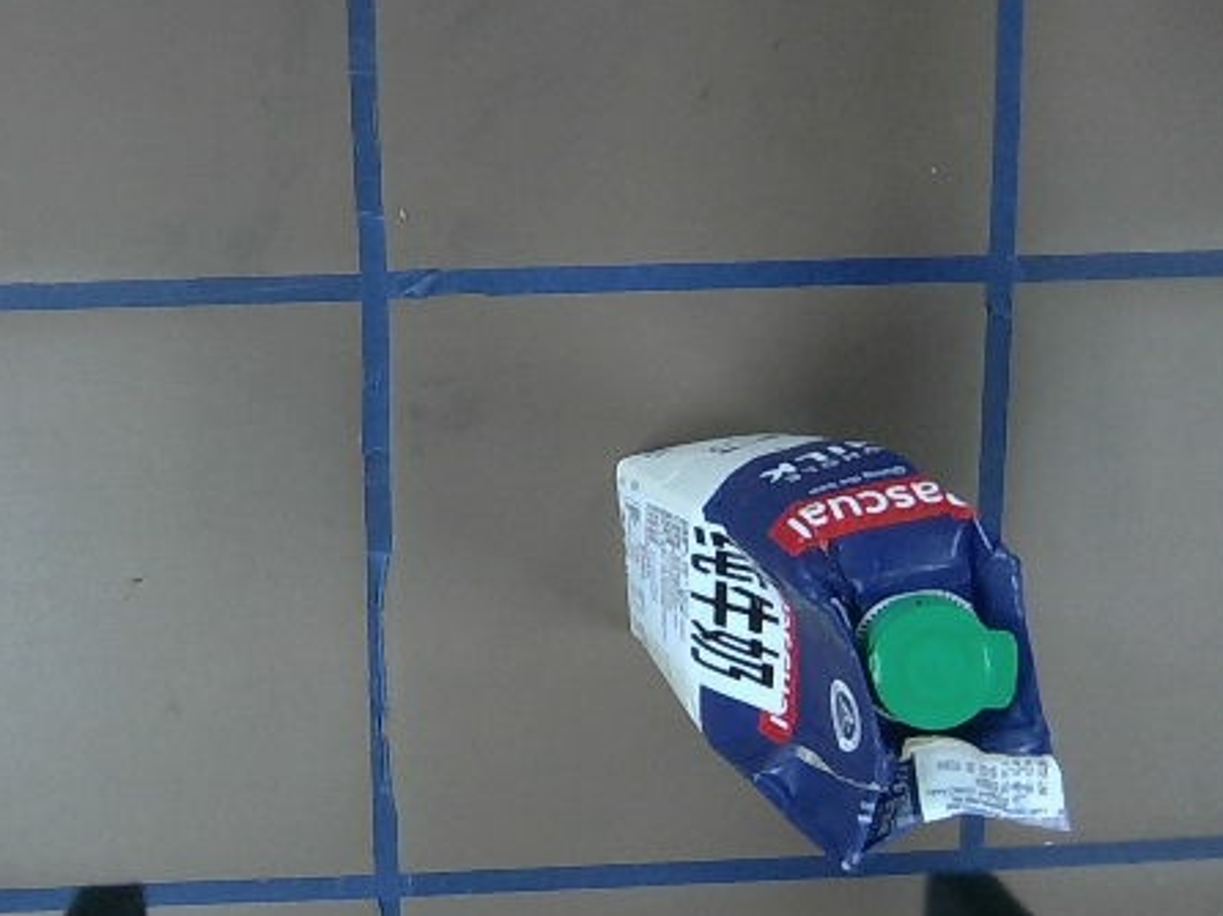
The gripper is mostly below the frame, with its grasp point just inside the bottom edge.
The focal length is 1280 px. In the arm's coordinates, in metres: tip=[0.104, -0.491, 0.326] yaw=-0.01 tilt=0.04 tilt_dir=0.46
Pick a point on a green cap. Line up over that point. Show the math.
Green cap: pixel (941, 667)
Going straight down, the gripper lands at: (436, 518)
Error right in the picture ≈ 0.114 m
Error up in the picture ≈ -0.011 m
Picture right, in the arm's axes = (cos(yaw), sin(yaw)) = (cos(-0.01), sin(-0.01)) = (1.000, -0.010)
Picture up, in the arm's axes = (-sin(yaw), cos(yaw)) = (0.010, 1.000)
Move = error right × picture right + error up × picture up = 0.114 × (1.000, -0.010) + (-0.011) × (0.010, 1.000) = (0.114, -0.012) m
Target = tip + move = (0.104, -0.491) + (0.114, -0.012) = (0.218, -0.503) m
Distance to move = √(0.114² + (-0.012)²) = 0.115 m
Lined up to begin with (within 0.02 m)? 0.115 ≥ 0.02, so no
